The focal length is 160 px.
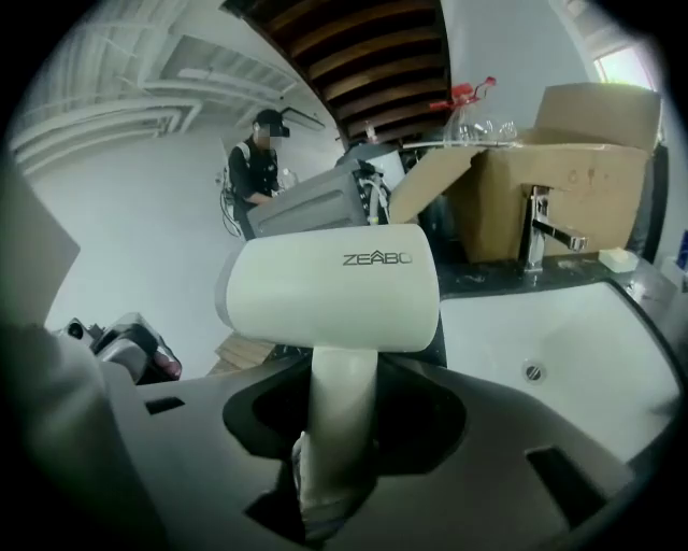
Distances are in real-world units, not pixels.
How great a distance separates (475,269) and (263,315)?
41.9 cm

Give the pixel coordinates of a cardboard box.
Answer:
[569, 163]

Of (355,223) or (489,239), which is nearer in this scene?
(489,239)

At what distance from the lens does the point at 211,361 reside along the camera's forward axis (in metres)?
1.331

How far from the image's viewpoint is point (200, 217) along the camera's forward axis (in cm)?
136.2

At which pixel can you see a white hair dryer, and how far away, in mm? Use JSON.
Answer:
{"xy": [329, 290], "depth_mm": 74}

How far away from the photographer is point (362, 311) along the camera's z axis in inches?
2.80

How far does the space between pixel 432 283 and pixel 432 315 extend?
0.015m

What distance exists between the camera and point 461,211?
423 millimetres

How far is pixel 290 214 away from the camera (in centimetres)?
57.0

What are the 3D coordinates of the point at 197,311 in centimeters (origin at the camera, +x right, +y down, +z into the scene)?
(-151.3, 38.7, 129.6)

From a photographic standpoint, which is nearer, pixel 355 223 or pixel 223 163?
pixel 355 223

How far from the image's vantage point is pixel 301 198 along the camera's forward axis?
0.521 meters

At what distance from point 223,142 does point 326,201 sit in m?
2.382

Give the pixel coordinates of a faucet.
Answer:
[543,231]

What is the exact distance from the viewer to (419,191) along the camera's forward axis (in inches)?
13.97

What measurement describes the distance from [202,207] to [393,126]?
251.0 centimetres

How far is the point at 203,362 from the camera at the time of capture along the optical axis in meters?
1.253

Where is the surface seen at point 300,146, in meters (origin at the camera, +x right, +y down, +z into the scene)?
(-0.909, -2.570, 2.736)

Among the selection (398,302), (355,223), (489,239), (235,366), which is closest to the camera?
(398,302)

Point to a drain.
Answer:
(532, 372)
